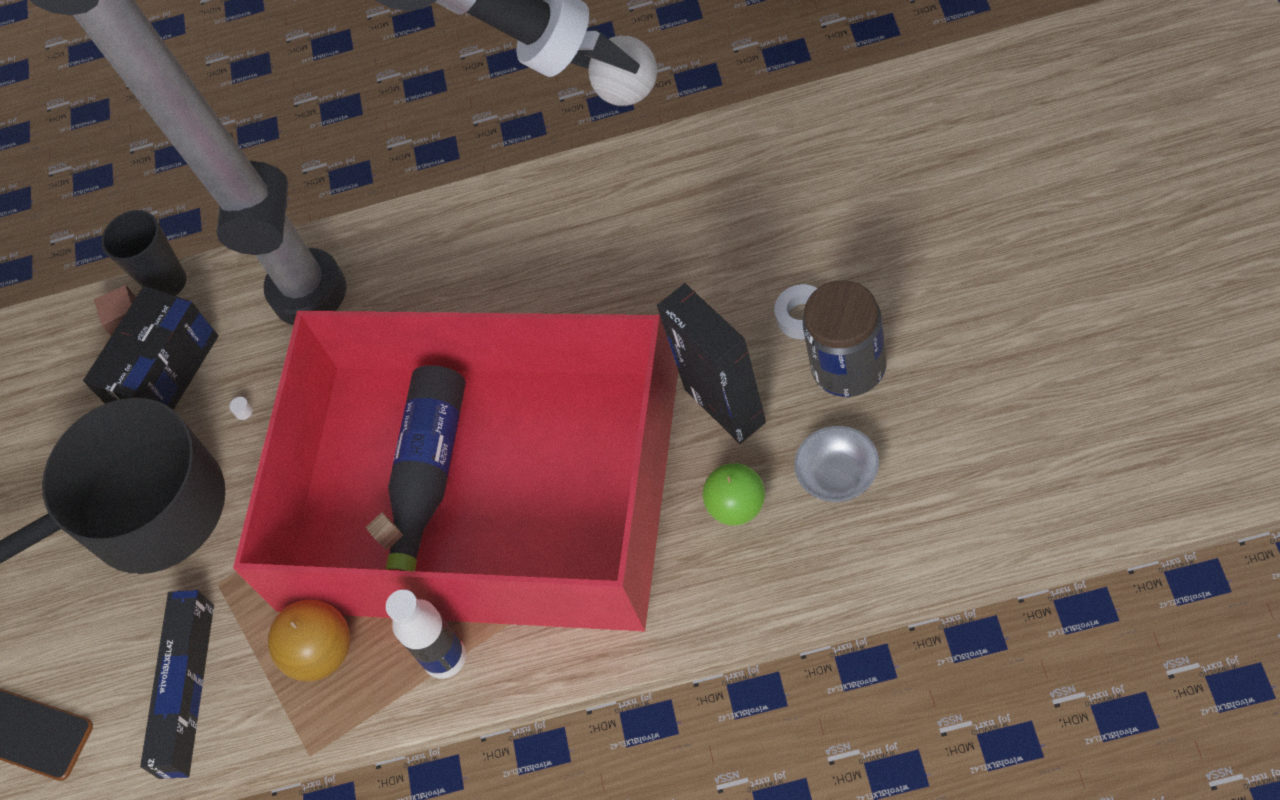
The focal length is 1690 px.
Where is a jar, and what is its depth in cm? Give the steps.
Position in the image: (844, 338)
Edges: (806, 344), (882, 332)
Apparent span = sqrt((882 - 806)^2 + (344 - 332)^2) = 77 px
Physical span ≈ 7.7 cm
Distance = focal length * physical span / apparent span = 1690 * 7.7 / 77 = 169.0 cm
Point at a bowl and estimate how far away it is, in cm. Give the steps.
Position in the image: (836, 463)
Edges: (794, 464), (878, 464)
Apparent span = 878 - 794 = 84 px
Physical span ≈ 8.6 cm
Distance = focal length * physical span / apparent span = 1690 * 8.6 / 84 = 173.0 cm
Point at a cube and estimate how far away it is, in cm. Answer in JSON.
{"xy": [384, 531], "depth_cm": 173.1}
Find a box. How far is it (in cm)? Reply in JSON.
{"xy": [712, 362], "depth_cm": 164.1}
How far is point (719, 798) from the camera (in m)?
2.492
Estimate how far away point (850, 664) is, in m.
2.553
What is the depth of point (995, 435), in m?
1.733
